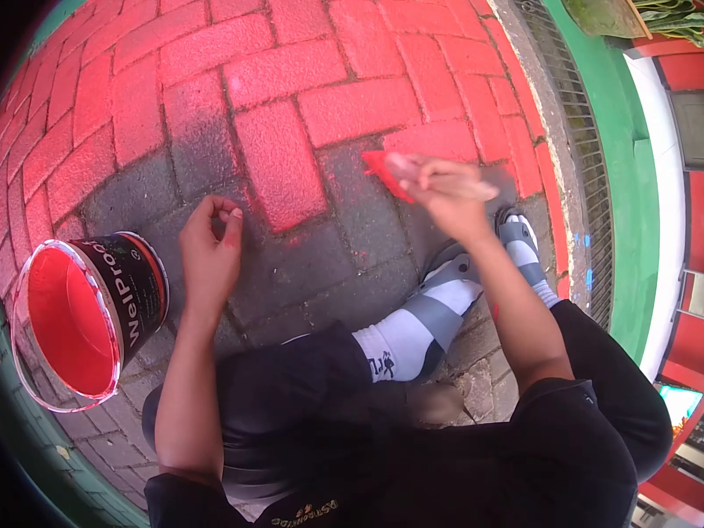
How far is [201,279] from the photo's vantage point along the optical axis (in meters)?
0.256

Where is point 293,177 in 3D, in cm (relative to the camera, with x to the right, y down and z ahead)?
(-8.9, -12.8, 38.4)

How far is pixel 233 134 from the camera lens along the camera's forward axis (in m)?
0.349

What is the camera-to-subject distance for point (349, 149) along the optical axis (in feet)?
1.326

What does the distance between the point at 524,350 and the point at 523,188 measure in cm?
40.9

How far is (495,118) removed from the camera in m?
0.472

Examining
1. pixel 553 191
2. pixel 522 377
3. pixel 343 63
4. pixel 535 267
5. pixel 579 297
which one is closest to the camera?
pixel 522 377

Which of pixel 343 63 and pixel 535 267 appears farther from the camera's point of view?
pixel 535 267

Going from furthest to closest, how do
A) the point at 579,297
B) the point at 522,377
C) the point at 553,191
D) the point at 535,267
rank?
the point at 579,297
the point at 553,191
the point at 535,267
the point at 522,377

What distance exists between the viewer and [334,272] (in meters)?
0.427

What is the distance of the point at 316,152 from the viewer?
1.287 feet

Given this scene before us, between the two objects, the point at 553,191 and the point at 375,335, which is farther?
the point at 553,191

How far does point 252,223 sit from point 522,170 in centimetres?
57.9

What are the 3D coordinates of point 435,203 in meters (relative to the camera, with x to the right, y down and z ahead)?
(0.098, -0.073, 0.306)

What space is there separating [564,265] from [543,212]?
0.198 meters

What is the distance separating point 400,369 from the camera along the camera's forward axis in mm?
395

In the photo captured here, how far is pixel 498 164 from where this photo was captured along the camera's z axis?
1.613 feet

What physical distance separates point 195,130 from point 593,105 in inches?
49.49

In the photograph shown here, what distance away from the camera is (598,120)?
1.954ft

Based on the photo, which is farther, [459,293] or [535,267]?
[535,267]

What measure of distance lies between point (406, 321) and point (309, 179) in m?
0.257

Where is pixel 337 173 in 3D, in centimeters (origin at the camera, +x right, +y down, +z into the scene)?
(-2.5, -14.0, 40.5)

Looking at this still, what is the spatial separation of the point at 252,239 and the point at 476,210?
309mm
